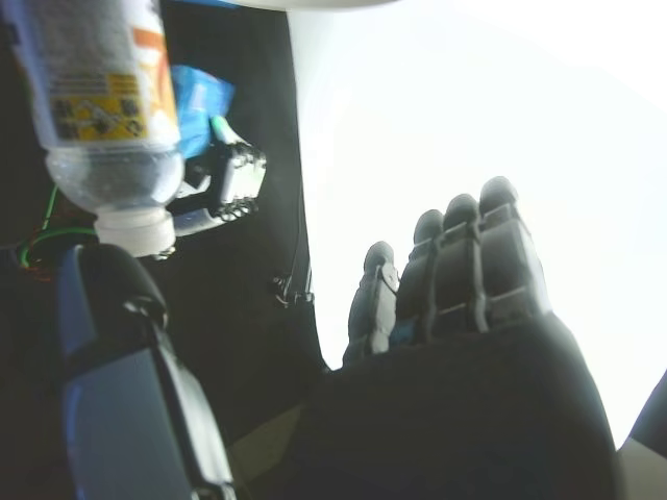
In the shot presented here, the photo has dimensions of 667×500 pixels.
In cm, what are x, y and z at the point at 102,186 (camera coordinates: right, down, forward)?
(-11.8, -3.1, 14.9)

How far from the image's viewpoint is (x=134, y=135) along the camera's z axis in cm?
14.2

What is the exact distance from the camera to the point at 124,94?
0.133m

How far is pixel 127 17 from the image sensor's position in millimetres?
124

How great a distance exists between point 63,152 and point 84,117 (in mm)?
20

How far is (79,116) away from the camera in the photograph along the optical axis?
0.129 m

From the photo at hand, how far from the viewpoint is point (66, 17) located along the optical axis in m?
0.114

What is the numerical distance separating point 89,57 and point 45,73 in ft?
0.060

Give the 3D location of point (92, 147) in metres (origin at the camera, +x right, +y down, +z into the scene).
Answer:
(-0.112, -0.045, 0.135)

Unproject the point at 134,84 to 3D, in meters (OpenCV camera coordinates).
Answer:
(-0.093, -0.071, 0.135)

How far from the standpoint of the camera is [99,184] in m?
0.147

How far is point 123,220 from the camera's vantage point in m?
0.165

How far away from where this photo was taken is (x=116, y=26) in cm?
12.3

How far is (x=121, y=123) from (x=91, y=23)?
3.7 cm

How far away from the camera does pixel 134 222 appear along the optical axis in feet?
0.549
